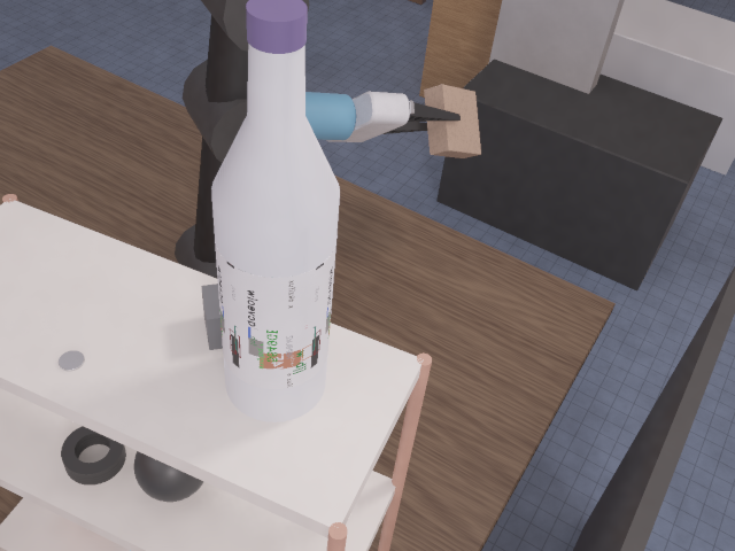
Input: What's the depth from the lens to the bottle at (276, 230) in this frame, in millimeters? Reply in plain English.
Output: Relative to the camera, the bottle at (276, 230) sits at a depth of 441 millimeters.
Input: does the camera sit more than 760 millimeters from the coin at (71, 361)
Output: No.
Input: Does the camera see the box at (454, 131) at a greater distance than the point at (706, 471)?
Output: No.
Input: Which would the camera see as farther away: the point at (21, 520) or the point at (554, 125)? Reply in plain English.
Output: Given the point at (21, 520) and the point at (554, 125), the farther one from the lens is the point at (554, 125).
